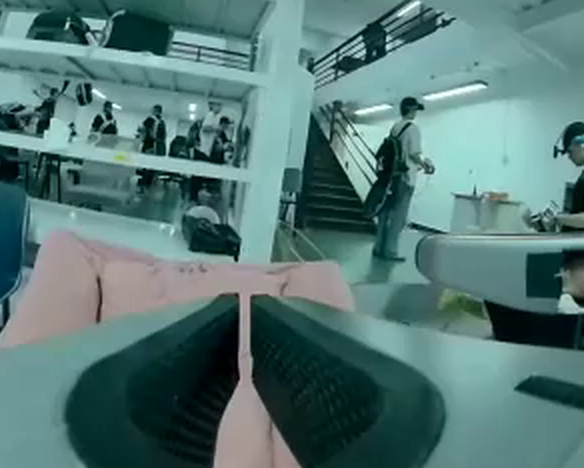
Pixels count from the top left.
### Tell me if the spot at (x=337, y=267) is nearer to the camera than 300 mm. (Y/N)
N

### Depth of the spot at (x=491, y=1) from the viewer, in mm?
Around 2052 mm

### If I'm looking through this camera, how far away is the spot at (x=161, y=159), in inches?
Around 43.6 in

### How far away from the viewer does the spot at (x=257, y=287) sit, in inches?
Around 25.4 in

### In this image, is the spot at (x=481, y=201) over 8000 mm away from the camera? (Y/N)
N

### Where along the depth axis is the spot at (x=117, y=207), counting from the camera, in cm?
Around 188.4 cm

